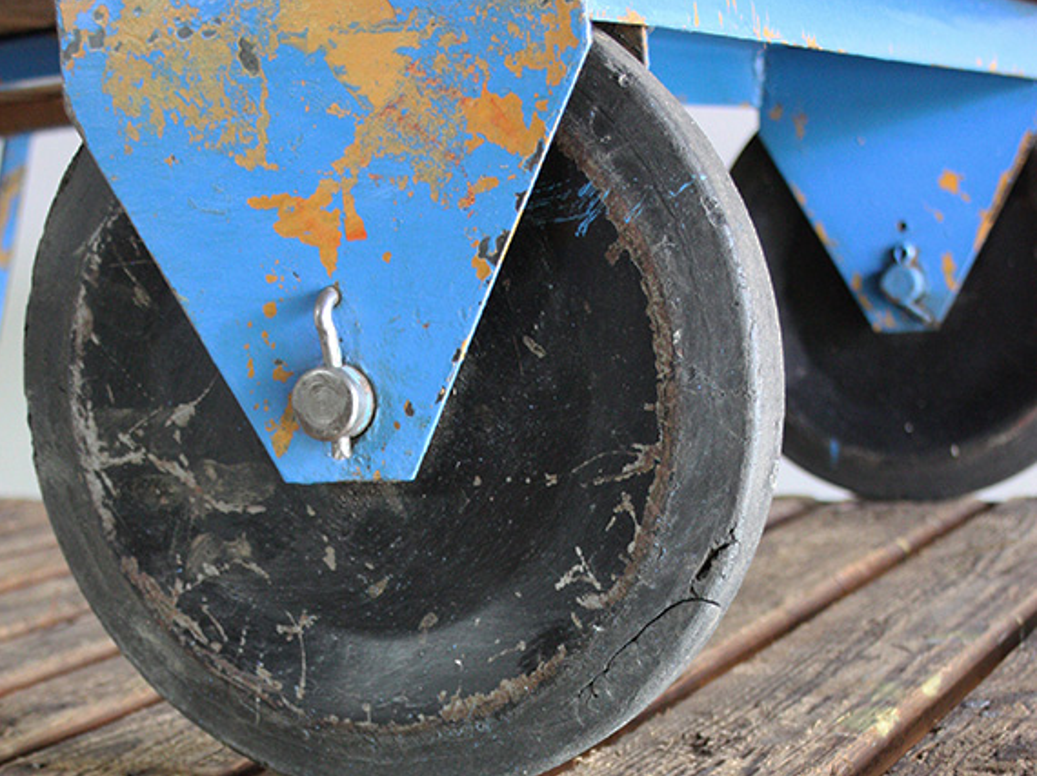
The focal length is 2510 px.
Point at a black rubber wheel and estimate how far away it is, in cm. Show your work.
Location: (497, 504)
Edge pixels: (88, 596), (775, 362)
Size in the image = √((775 − 88)² + (596 − 362)²) = 726 px
Actual size ≈ 19.4 cm
Distance = focal length × actual size / size in the image = 2510 × 19.4 / 726 = 67.1 cm
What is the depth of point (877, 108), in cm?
106.7
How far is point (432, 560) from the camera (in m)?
0.675
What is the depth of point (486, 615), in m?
0.671
